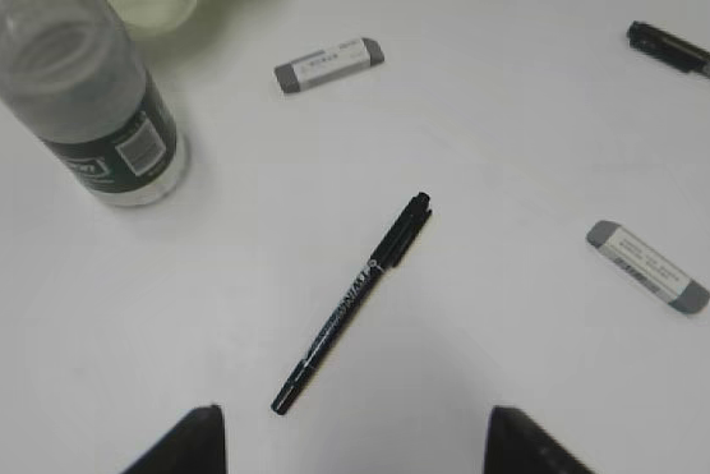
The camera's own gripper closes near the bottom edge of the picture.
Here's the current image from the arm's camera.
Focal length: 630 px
Input: How far ahead along the tool axis is the eraser located at (321, 67) from the TCP?
[1] 41 inches
[2] 6 inches
[3] 11 inches
[4] 21 inches
Output: 3
Input: Estimate how far from the lens the bottle located at (60, 60) is.
[1] 28 inches
[2] 6 inches
[3] 16 inches
[4] 10 inches
Output: 4
Input: Should the jaws be shifted right to match up with the bottle located at (60, 60)?
[1] No
[2] Yes
Output: 1
Input: distance from fingertips to the pen located at (386, 256)?
[1] 38 inches
[2] 8 inches
[3] 23 inches
[4] 14 inches
Output: 2
Input: Where's the eraser located at (321, 67) relative to the claw, left or right?
[1] right
[2] left
Output: 2
